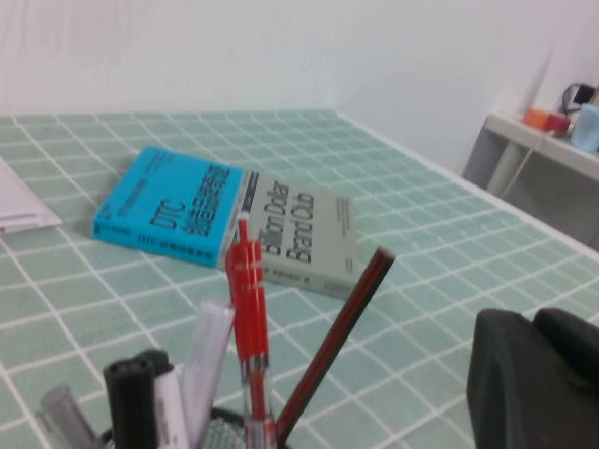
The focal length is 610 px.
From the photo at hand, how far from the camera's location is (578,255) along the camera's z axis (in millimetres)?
765

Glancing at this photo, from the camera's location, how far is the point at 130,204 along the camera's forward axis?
1.784 ft

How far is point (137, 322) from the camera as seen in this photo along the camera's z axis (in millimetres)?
440

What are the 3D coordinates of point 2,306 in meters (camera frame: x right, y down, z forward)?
(-0.201, 0.056, 0.416)

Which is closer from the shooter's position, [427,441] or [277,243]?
[427,441]

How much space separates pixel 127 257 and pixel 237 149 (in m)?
0.312

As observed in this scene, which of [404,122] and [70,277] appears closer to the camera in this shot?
[70,277]

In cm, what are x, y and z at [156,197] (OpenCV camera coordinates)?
(-13.2, -2.5, 56.8)

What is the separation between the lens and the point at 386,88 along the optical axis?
1.117m

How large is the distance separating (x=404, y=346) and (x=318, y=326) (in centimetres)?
7.2

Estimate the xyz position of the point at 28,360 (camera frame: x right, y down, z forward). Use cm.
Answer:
(-16.8, 8.4, 38.1)

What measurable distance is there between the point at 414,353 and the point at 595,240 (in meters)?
1.254

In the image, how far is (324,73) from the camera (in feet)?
3.294

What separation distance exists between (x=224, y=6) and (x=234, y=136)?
0.171m

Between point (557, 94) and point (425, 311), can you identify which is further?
point (557, 94)

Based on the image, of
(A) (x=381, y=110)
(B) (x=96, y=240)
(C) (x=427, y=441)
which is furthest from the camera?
(A) (x=381, y=110)

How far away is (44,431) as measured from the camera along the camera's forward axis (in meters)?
0.340

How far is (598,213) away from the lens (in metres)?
1.551

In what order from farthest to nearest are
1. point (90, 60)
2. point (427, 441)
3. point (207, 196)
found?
point (90, 60)
point (207, 196)
point (427, 441)

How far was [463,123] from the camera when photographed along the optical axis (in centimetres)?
131.4

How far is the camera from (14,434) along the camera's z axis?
33.3cm

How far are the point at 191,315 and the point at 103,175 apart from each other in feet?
0.760

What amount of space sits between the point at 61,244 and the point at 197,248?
10.9cm
